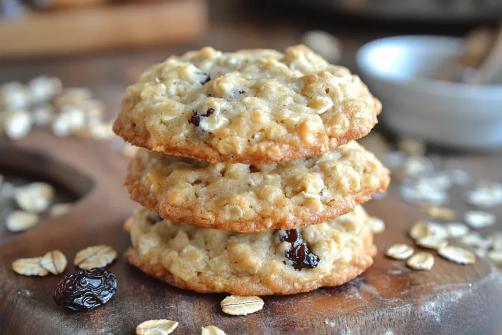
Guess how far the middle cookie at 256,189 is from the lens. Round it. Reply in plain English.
The depth is 24 cm.
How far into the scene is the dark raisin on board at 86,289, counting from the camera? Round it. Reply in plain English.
Close to 23 cm.
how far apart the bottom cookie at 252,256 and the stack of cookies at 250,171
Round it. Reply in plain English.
I get 2 cm.
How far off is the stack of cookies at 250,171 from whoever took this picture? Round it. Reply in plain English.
I'd say 24 cm.
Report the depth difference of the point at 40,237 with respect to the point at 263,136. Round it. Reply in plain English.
Close to 5 cm.
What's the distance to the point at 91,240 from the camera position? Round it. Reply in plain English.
I'd estimate 27 cm.
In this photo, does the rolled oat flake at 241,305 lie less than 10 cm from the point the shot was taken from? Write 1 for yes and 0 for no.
0
